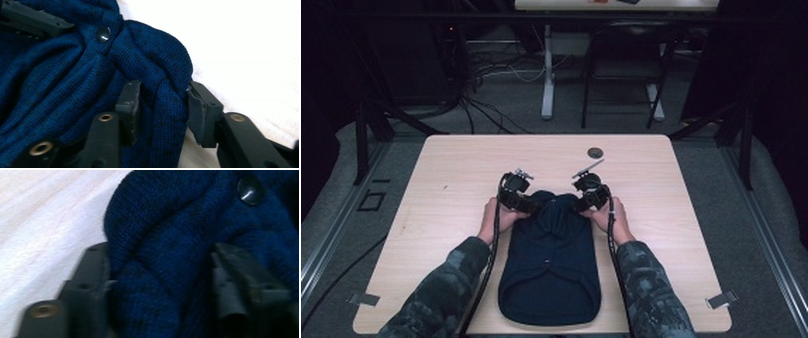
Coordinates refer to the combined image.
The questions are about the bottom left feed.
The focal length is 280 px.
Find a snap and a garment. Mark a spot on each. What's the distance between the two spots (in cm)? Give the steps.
Snap: at (250, 191), depth: about 10.0 cm
Garment: at (277, 233), depth: about 9.9 cm
Difference across the image: about 1.8 cm
Depth difference = 10.0 - 9.9 = 0.1 cm
Straight-line distance = sqrt(difference across the image^2 + depth difference^2) = sqrt(1.8^2 + 0.1^2) = 1.8 cm
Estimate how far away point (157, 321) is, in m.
0.08
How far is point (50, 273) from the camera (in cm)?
11.2
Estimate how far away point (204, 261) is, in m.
0.09
